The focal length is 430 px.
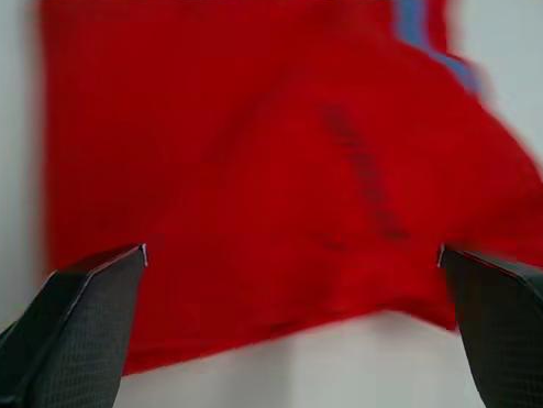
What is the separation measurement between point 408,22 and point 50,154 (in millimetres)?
211

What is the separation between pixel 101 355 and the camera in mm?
73

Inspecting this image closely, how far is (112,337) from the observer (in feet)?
0.258

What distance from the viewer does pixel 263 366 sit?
0.142 meters

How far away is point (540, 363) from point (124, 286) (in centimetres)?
7.5

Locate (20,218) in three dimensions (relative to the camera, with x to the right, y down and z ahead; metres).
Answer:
(-0.086, 0.005, 0.145)

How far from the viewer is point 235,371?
139 mm

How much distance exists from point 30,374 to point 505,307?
7.5 centimetres

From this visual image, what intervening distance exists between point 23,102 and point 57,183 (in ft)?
0.146

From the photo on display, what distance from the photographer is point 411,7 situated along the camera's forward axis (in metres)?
0.263

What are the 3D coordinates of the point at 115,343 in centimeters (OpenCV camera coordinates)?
(-3.0, 2.7, 8.1)

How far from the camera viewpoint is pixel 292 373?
144mm

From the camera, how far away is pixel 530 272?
7.4cm

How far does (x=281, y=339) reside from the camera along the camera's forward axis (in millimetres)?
146

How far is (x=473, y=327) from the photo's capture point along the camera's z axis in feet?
0.287

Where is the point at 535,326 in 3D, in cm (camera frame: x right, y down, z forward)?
(4.1, 1.9, 6.6)
